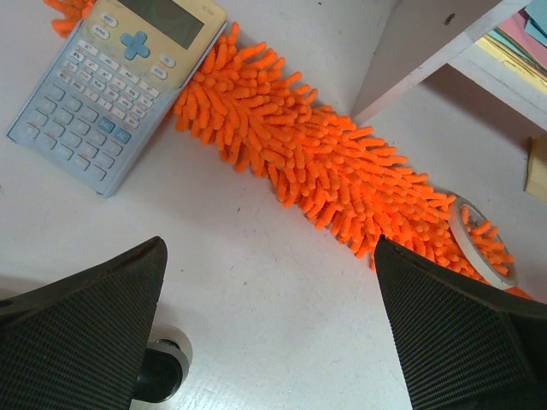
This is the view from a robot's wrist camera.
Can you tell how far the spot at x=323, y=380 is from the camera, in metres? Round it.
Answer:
The estimated depth of the spot at x=323, y=380 from the camera is 0.28 metres.
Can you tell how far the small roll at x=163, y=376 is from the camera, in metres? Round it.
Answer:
The estimated depth of the small roll at x=163, y=376 from the camera is 0.19 metres.
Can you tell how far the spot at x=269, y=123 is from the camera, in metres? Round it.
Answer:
The estimated depth of the spot at x=269, y=123 from the camera is 0.26 metres.
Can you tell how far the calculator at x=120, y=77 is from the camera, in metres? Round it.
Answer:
The estimated depth of the calculator at x=120, y=77 from the camera is 0.23 metres.
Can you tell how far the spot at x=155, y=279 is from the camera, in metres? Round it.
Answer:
The estimated depth of the spot at x=155, y=279 from the camera is 0.14 metres.
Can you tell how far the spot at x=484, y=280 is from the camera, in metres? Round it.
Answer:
The estimated depth of the spot at x=484, y=280 from the camera is 0.28 metres.
